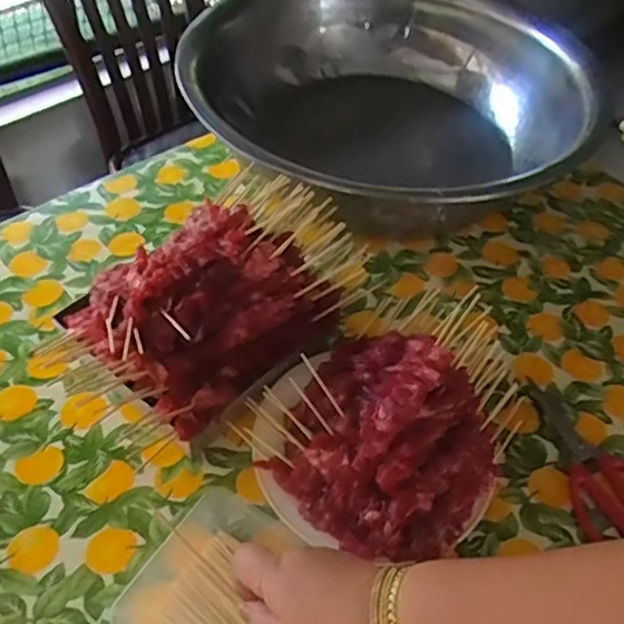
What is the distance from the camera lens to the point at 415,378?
0.638 metres

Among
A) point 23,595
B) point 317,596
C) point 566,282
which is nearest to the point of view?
point 317,596

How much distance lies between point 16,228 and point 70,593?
0.519m

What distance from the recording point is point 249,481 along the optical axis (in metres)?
0.678

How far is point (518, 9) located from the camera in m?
1.066

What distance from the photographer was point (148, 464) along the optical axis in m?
0.684

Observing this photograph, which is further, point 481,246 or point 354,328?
point 481,246

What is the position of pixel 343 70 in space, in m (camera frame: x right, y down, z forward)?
(0.058, -0.442, 1.221)

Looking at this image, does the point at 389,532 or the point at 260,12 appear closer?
the point at 389,532

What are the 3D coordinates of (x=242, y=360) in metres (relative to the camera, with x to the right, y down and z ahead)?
(-0.073, 0.051, 0.694)

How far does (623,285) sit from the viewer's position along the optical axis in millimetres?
919

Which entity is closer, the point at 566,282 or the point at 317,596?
the point at 317,596

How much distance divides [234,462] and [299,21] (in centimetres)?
73.8

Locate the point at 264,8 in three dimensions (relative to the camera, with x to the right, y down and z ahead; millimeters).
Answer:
(-75, -480, 1056)

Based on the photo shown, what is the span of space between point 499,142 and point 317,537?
0.767 metres

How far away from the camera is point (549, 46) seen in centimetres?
104.8

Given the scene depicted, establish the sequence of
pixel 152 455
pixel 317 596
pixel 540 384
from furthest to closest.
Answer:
1. pixel 540 384
2. pixel 152 455
3. pixel 317 596

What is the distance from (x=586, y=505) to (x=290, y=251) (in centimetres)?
41.6

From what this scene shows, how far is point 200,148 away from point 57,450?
1.784ft

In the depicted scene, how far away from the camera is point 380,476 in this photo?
2.000ft

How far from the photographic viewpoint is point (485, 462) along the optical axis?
2.150 ft

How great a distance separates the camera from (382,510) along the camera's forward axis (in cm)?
61.0

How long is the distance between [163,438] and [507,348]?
0.433m
